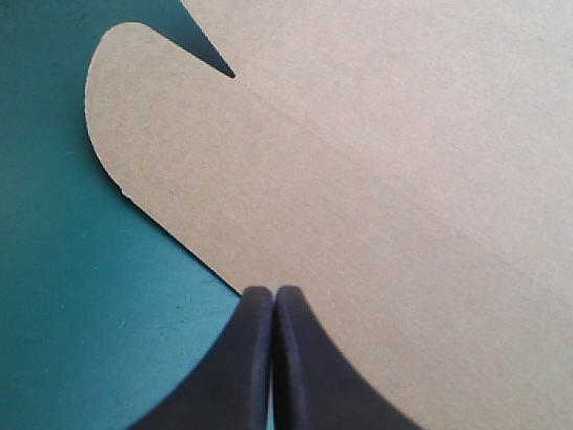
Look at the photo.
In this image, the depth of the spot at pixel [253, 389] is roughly 79 mm.
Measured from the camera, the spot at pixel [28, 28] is 383 mm away.
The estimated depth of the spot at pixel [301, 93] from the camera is 377 mm.
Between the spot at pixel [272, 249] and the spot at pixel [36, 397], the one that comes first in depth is the spot at pixel [36, 397].
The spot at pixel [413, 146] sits 359 mm from the camera.
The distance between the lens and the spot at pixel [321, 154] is 346 mm.
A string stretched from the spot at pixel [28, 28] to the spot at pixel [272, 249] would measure 261 mm.
